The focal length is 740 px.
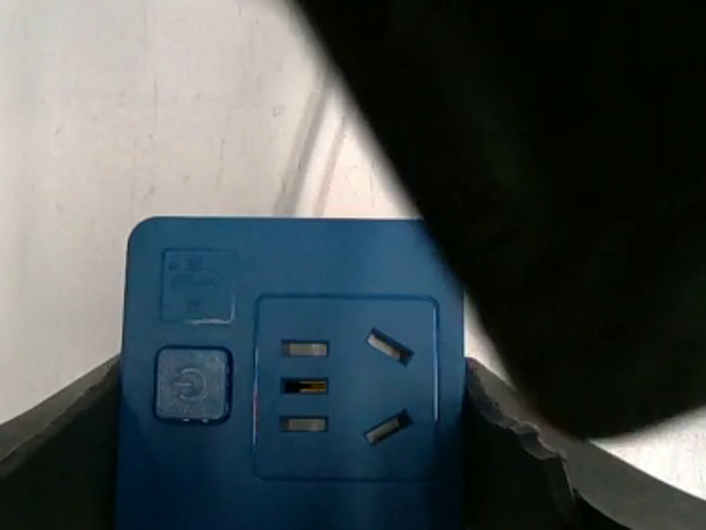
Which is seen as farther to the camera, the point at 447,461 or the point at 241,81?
the point at 241,81

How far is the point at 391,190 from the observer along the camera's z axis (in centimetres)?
23.4

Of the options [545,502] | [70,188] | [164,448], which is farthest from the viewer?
[70,188]

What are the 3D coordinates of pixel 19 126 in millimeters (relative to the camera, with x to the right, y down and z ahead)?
(-106, -44, 230)

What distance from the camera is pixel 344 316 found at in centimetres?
12.7

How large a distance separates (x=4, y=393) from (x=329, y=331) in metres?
0.132

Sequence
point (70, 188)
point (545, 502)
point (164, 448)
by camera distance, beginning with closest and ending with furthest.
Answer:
point (545, 502)
point (164, 448)
point (70, 188)

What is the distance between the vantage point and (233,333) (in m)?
0.126

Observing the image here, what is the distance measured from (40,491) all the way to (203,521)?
0.032 meters

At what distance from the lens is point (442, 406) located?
123 mm

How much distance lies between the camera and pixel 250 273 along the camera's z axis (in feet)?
0.421

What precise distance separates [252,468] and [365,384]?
0.077 feet

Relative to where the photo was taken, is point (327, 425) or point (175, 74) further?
point (175, 74)

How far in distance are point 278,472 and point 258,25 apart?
0.558ft

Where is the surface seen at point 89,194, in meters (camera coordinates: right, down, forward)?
(-0.082, -0.022, 0.227)

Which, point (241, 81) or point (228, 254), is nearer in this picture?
point (228, 254)

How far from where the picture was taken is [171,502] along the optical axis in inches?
4.66

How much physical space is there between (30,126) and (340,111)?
99 millimetres

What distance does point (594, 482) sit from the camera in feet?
0.282

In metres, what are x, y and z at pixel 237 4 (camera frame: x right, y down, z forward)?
(-0.039, -0.086, 0.246)

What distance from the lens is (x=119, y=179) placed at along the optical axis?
229mm

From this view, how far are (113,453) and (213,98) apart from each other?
0.143 m

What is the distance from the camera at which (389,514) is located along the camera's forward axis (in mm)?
119
